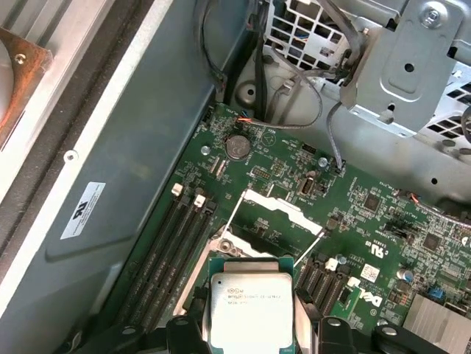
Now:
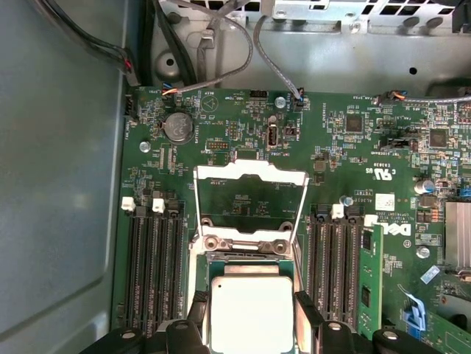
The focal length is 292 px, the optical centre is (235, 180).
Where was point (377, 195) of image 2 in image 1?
[366, 264]
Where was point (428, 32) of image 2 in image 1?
[458, 156]
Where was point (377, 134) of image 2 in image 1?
[386, 219]
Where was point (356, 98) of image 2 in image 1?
[382, 184]
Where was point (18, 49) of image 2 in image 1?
[172, 66]
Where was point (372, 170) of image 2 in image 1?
[370, 244]
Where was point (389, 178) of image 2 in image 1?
[381, 256]
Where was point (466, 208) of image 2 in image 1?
[430, 305]
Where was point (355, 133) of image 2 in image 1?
[369, 211]
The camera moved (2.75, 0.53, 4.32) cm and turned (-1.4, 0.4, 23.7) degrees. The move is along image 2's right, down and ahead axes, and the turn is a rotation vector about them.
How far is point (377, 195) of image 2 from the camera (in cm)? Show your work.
Same point in image 1: (366, 264)
Lens distortion: small
Corrected for the turn = (366, 264) rotated by (1.4, -0.4, -23.7) degrees = (384, 198)
Disparity in x = 384 − 377 = 7 px, too small to triangulate
Depth ≈ 19.9 cm
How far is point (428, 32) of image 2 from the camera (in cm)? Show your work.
Same point in image 1: (458, 156)
Lens distortion: small
Corrected for the turn = (458, 156) rotated by (1.4, -0.4, -23.7) degrees = (426, 62)
Disparity in y = 62 − 32 = 30 px
Pixels from centre = 62 − 180 = -118 px
Depth = (focal length × move down − pixels from centre × move ahead) / disparity = (292 × 0.53 − (-118) × 4.32) / 30 = (154.76 − (-509.76)) / 30 = 664.52 / 30 = 22.2 cm
